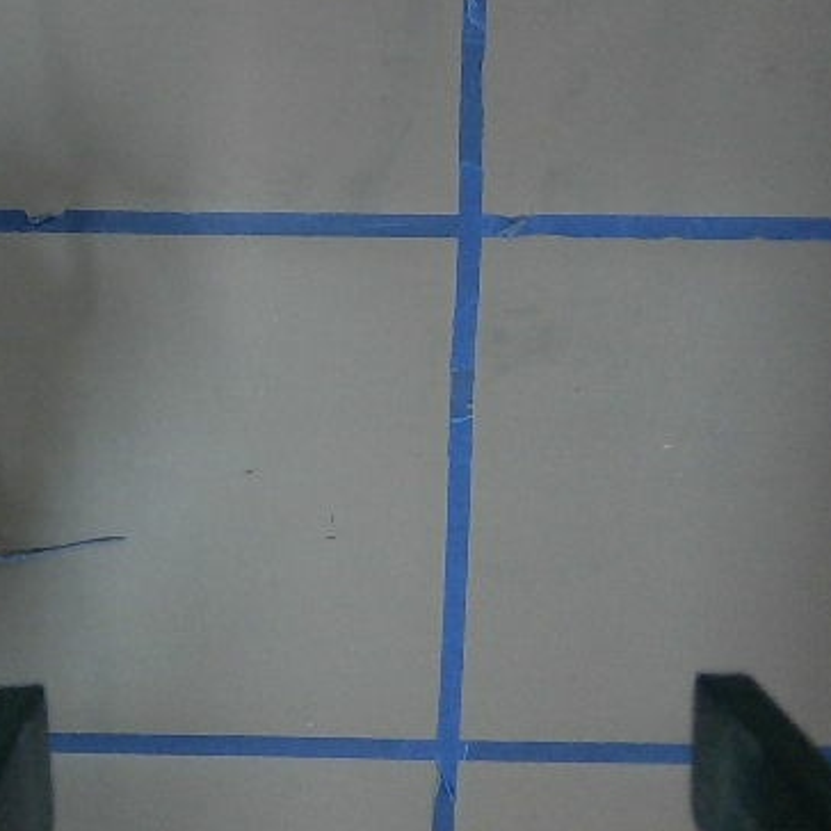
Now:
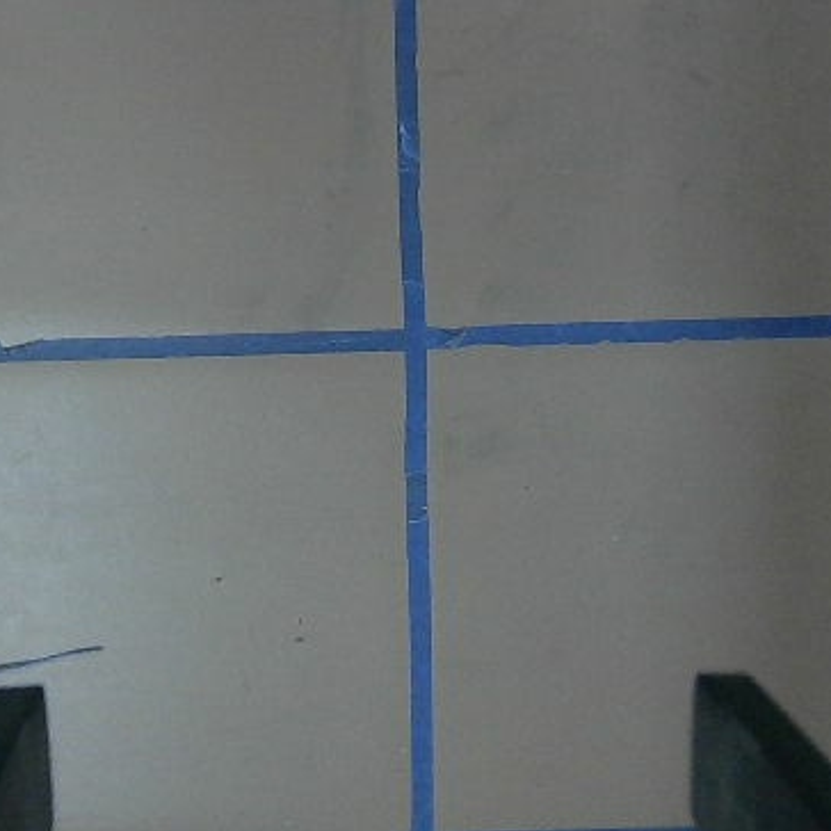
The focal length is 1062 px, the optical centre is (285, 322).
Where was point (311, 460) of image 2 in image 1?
[352, 350]
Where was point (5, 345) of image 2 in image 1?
[32, 215]
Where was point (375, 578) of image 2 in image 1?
[413, 477]
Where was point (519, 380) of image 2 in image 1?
[578, 274]
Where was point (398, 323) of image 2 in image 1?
[452, 207]
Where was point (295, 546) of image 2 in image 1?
[331, 441]
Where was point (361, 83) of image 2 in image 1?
out of view
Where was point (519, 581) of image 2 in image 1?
[564, 486]
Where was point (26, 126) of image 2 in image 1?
out of view
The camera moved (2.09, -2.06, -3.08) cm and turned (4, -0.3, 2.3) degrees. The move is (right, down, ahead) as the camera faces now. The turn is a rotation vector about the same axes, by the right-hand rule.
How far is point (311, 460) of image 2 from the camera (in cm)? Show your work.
Match in image 1: (352, 350)
Lens distortion: small
Corrected for the turn = (352, 350) rotated by (-4, 0.3, -2.3) degrees = (360, 422)
Disparity in x = 360 - 311 = 49 px
Pixels from centre = 360 - 285 = 75 px
Depth = (focal length * move right - pixels from centre * move ahead) / disparity = (1062 * 2.09 - 75 * (-3.08)) / 49 = (2219.58 - (-231)) / 49 = 2450.58 / 49 = 50.0 cm
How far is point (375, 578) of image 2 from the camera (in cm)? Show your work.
Match in image 1: (413, 477)
Lens distortion: small
Corrected for the turn = (413, 477) rotated by (-4, 0.3, -2.3) degrees = (428, 548)
Disparity in x = 428 - 375 = 53 px
Pixels from centre = 428 - 285 = 143 px
Depth = (focal length * move right - pixels from centre * move ahead) / disparity = (1062 * 2.09 - 143 * (-3.08)) / 53 = (2219.58 - (-440.44)) / 53 = 2660.02 / 53 = 50.2 cm
